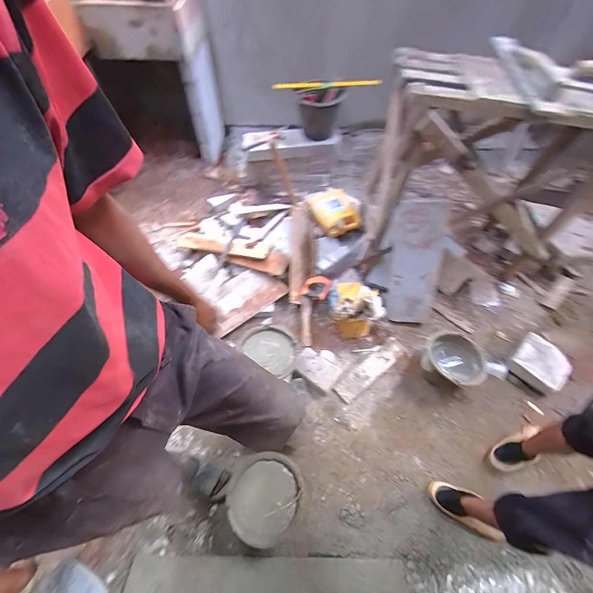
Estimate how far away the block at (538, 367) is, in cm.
145.9
